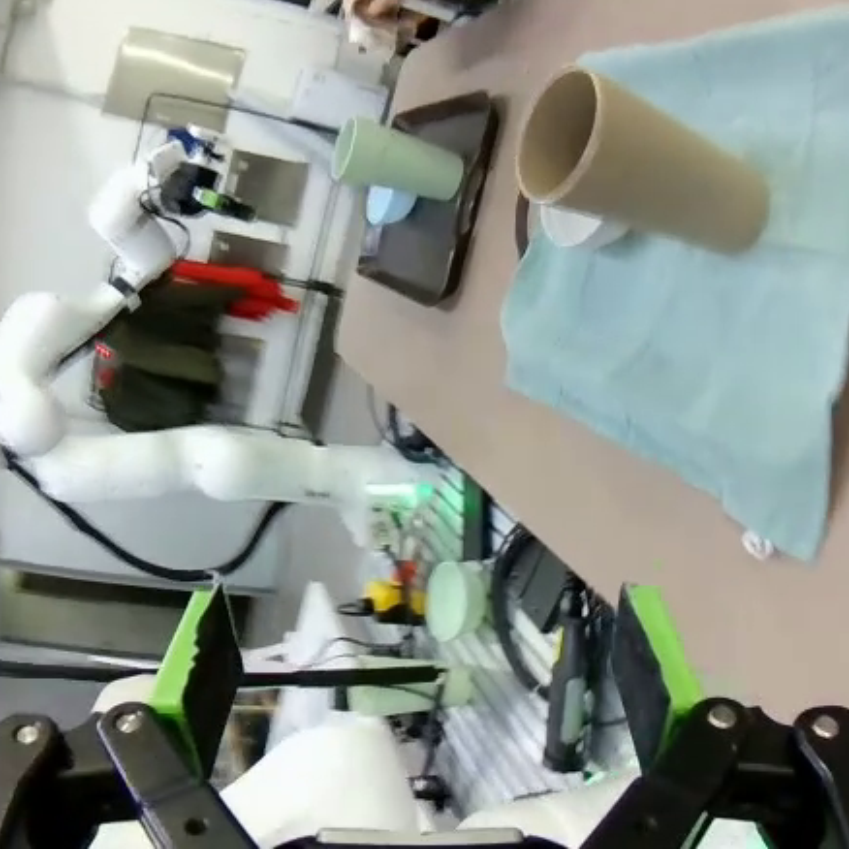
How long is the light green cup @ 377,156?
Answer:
Somewhere around 17.4 centimeters.
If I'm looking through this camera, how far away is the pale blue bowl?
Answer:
100.4 centimeters.
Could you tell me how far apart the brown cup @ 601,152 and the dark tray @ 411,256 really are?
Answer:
~66.4 centimeters
